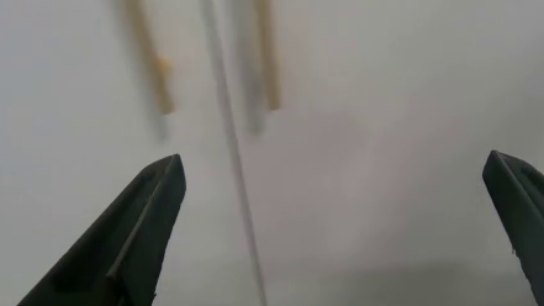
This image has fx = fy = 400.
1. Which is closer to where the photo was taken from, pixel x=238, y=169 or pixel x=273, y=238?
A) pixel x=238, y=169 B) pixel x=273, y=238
A
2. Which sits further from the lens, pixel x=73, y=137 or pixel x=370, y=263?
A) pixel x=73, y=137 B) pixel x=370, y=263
B
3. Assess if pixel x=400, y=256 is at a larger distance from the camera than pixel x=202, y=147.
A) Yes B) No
A
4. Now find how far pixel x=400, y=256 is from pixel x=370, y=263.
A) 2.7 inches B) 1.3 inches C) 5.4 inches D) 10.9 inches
B
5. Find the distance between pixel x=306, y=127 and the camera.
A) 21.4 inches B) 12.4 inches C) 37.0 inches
B
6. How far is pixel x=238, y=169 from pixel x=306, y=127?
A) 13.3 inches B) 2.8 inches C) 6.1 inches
B
